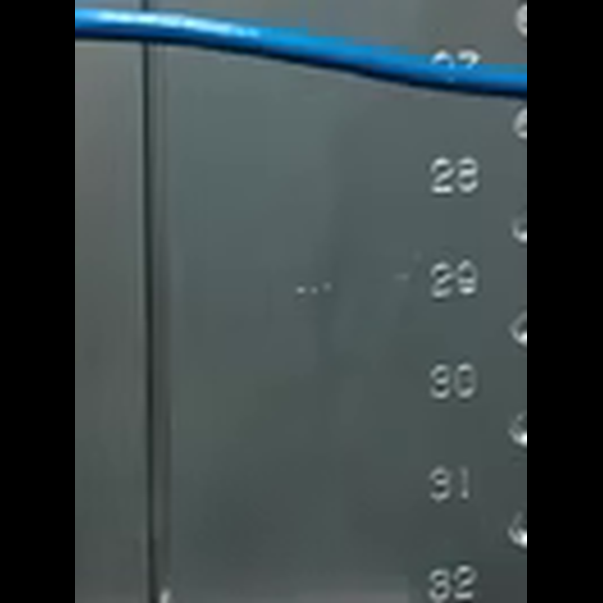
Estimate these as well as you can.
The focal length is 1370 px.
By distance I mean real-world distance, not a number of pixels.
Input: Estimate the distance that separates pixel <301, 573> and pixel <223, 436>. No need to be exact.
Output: 31 mm.
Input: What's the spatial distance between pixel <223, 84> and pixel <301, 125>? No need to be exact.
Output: 16 mm.
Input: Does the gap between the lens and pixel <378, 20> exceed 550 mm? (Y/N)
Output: N.
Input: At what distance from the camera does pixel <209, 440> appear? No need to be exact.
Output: 264 mm.
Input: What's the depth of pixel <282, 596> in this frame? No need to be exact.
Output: 274 mm.
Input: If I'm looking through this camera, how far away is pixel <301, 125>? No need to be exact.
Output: 250 mm.
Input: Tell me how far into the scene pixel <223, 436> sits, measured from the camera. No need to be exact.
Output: 264 mm.
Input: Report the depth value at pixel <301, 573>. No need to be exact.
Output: 273 mm.
